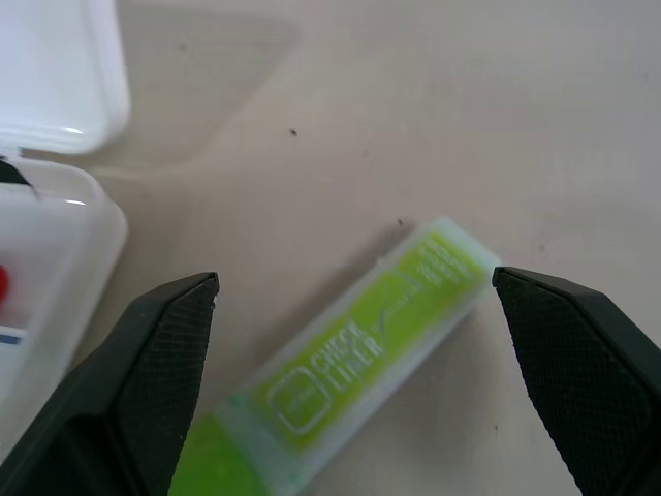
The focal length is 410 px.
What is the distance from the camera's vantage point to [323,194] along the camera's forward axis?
0.136 meters

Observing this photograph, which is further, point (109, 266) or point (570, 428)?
point (109, 266)

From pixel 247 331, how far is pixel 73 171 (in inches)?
2.76

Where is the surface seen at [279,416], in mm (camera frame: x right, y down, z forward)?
(-10, 37, 89)

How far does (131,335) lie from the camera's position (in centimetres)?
6.6

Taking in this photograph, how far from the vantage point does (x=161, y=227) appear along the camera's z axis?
12.7cm

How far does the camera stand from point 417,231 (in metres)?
0.119

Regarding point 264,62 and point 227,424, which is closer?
point 227,424

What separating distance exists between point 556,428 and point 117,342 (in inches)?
3.13

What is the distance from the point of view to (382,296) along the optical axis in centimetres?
10.6

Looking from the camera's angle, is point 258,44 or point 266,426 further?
point 258,44

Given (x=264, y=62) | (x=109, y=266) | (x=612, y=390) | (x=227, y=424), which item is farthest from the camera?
(x=264, y=62)

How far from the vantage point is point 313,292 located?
11.9 cm

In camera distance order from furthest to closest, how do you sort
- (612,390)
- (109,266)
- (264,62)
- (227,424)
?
(264,62)
(109,266)
(227,424)
(612,390)

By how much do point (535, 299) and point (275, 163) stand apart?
9.4cm

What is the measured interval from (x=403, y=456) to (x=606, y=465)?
45mm

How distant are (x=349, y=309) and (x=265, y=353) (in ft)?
0.087

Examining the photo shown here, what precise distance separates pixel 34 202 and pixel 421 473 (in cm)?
13.7

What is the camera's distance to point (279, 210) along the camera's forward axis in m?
0.133

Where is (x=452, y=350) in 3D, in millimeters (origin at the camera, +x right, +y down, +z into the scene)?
(34, 28, 109)

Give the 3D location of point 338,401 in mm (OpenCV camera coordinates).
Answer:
(3, 35, 92)

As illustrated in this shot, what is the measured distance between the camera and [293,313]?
115 mm

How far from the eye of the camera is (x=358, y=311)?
103mm
